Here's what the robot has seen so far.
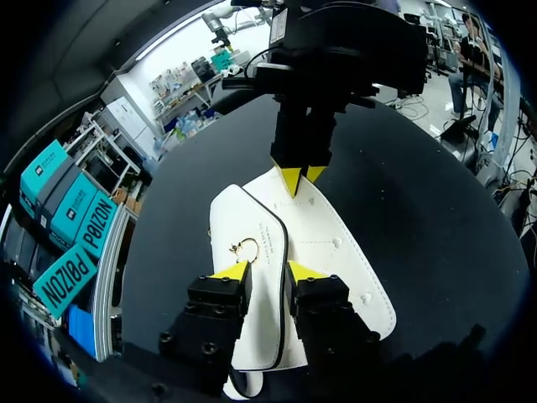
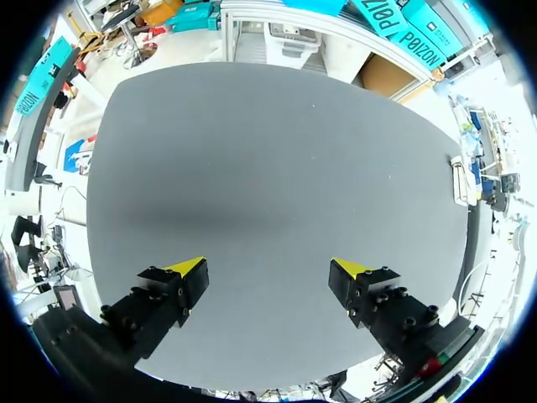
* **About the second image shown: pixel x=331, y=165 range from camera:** 0.3m.
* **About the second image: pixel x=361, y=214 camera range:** 0.3m.
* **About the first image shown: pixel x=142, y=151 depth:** 3.0m.
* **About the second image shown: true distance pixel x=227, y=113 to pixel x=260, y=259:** 0.2m.
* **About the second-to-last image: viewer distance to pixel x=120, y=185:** 2.7m.
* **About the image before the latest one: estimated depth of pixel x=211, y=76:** 3.3m.
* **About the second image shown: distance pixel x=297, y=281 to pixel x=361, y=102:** 0.4m.
